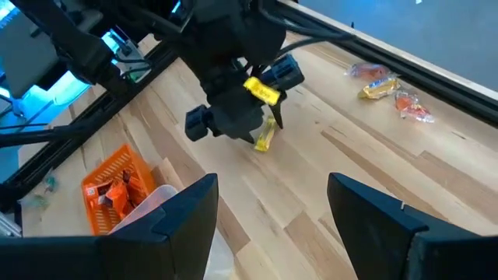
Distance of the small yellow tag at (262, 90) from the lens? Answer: about 12.2in
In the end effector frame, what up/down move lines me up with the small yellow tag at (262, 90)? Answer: 0.2in up
